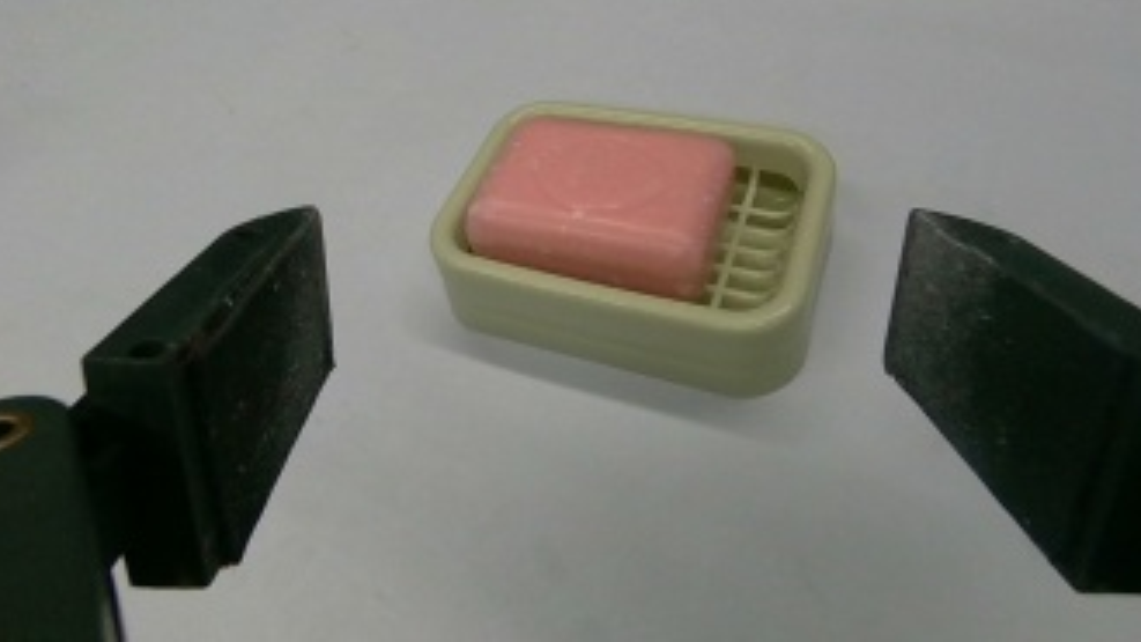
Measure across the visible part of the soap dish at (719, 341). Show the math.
True size ≈ 12.0 cm
Edges: (453, 197), (819, 276)
Size in pixels = √((819 - 453)² + (276 - 197)²) = 374 px
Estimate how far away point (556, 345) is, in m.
0.245
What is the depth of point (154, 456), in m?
0.066
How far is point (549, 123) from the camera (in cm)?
25.9
